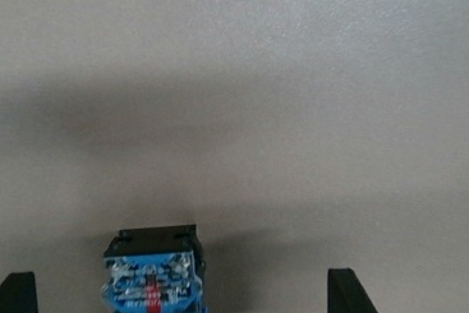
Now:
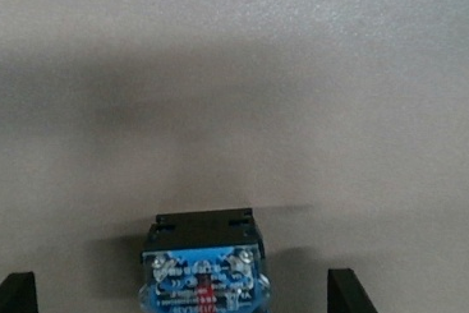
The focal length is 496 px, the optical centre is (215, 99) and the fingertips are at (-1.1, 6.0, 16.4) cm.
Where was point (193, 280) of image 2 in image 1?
[142, 280]
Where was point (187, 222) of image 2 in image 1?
[142, 235]
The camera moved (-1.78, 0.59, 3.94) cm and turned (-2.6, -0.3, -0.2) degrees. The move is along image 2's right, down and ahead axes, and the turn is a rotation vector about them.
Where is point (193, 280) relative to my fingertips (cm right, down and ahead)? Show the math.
Match in image 1: (142, 280)
Lens distortion: small
With the camera's turn undone = (142, 280) rotated by (2.6, 0.3, 0.2) degrees = (145, 255)
Disparity in x = 145 - 193 = -48 px
Pixels from centre = 145 - 215 = -70 px
Depth = (focal length * move right - pixels from centre * move ahead) / disparity = (496 * (-1.78) - (-70) * 3.94) / (-48) = (-882.88 - (-275.8)) / (-48) = -607.08 / (-48) = 12.6 cm
Right of the camera = (x - centre x) * depth / focal length = (193 - 215) * 12.6 / 496 = -0.6 cm
Down from the camera = (y - centre y) * depth / focal length = (280 - 99) * 12.6 / 496 = 4.6 cm
Offset = (right, down, depth) - fingertips = (-0.6, 4.6, 12.6) - (-1.1, 6.0, 16.4) = (0.5, -1.4, -3.8) cm
If I closed now, would that point be between the fingertips? maybe
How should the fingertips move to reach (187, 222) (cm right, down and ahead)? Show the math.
Match in image 1: (142, 235)
Lens distortion: small
With the camera's turn undone = (142, 235) rotated by (2.6, 0.3, 0.2) degrees = (145, 211)
Disparity in x = 145 - 187 = -42 px
Pixels from centre = 145 - 215 = -70 px
Depth = (focal length * move right - pixels from centre * move ahead) / disparity = (496 * (-1.78) - (-70) * 3.94) / (-42) = (-882.88 - (-275.8)) / (-42) = -607.08 / (-42) = 14.5 cm
Right of the camera = (x - centre x) * depth / focal length = (187 - 215) * 14.5 / 496 = -0.8 cm
Down from the camera = (y - centre y) * depth / focal length = (222 - 99) * 14.5 / 496 = 3.6 cm
Offset = (right, down, depth) - fingertips = (-0.8, 3.6, 14.5) - (-1.1, 6.0, 16.4) = (0.3, -2.4, -1.9) cm
If I closed now, would that point be between the fingertips? no
